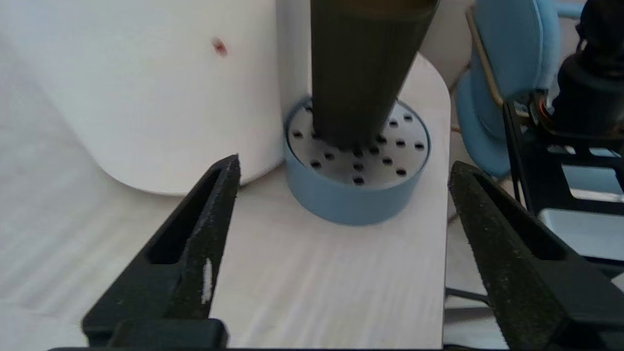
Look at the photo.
Could you estimate how far the surface at column 533, row 37 is from the camera (cm)?
Answer:
Roughly 59.5 cm.
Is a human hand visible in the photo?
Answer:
No, none is visible.
The point at column 365, row 65 is how far from the camera (cm)?
Answer:
Roughly 20.2 cm.
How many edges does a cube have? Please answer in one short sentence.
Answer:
A cube has twelve edges.
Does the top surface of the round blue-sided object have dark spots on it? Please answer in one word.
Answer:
Yes
distance from camera to the surface at column 197, row 78 (cm)?
Answer:
Roughly 20.1 cm.
Could you estimate how far the surface at column 489, row 88 is from the camera (cm)?
Answer:
Roughly 77.1 cm.
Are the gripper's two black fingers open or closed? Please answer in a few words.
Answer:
They are open.
